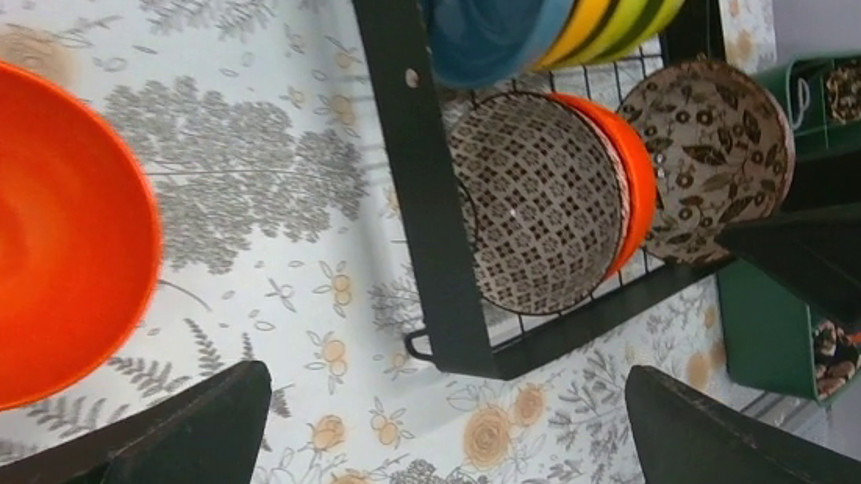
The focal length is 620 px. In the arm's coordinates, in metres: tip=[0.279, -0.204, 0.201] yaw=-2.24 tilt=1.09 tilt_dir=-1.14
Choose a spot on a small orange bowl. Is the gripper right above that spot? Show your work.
Small orange bowl: at (63, 234)
Where the gripper would land: (200, 350)
Offset right in the picture ~ -0.060 m
Offset up in the picture ~ 0.045 m
Picture right, in the arm's axes = (cos(yaw), sin(yaw)) = (cos(-2.24), sin(-2.24)) = (-0.620, -0.784)
Picture up, in the arm's axes = (-sin(yaw), cos(yaw)) = (0.784, -0.620)
Move = offset right * picture right + offset up * picture up = -0.060 * (-0.620, -0.784) + 0.045 * (0.784, -0.620) = (0.072, 0.019) m
Goal = tip + move = (0.279, -0.204) + (0.072, 0.019) = (0.351, -0.185) m
Length of the move = sqrt(0.072**2 + 0.019**2) = 0.074 m
Lined up (within 0.02 m)? 0.074 >= 0.02, so no
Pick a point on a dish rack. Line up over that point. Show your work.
Dish rack: at (472, 338)
Where the gripper would land: (200, 350)
Offset right in the picture ~ 0.109 m
Offset up in the picture ~ 0.006 m
Picture right, in the arm's axes = (cos(yaw), sin(yaw)) = (cos(-2.24), sin(-2.24)) = (-0.620, -0.784)
Picture up, in the arm's axes = (-sin(yaw), cos(yaw)) = (0.784, -0.620)
Move = offset right * picture right + offset up * picture up = 0.109 * (-0.620, -0.784) + 0.006 * (0.784, -0.620) = (-0.063, -0.089) m
Goal = tip + move = (0.279, -0.204) + (-0.063, -0.089) = (0.216, -0.293) m
Length of the move = sqrt((-0.063)**2 + (-0.089)**2) = 0.109 m
Lined up to begin with (within 0.02 m)? 0.109 >= 0.02, so no
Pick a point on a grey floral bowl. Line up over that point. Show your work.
Grey floral bowl: at (546, 200)
Where the gripper would land: (200, 350)
Offset right in the picture ~ 0.154 m
Offset up in the picture ~ 0.079 m
Picture right, in the arm's axes = (cos(yaw), sin(yaw)) = (cos(-2.24), sin(-2.24)) = (-0.620, -0.784)
Picture up, in the arm's axes = (-sin(yaw), cos(yaw)) = (0.784, -0.620)
Move = offset right * picture right + offset up * picture up = 0.154 * (-0.620, -0.784) + 0.079 * (0.784, -0.620) = (-0.034, -0.170) m
Goal = tip + move = (0.279, -0.204) + (-0.034, -0.170) = (0.245, -0.374) m
Length of the move = sqrt((-0.034)**2 + (-0.170)**2) = 0.173 m
Lined up to begin with (within 0.02 m)? 0.173 >= 0.02, so no
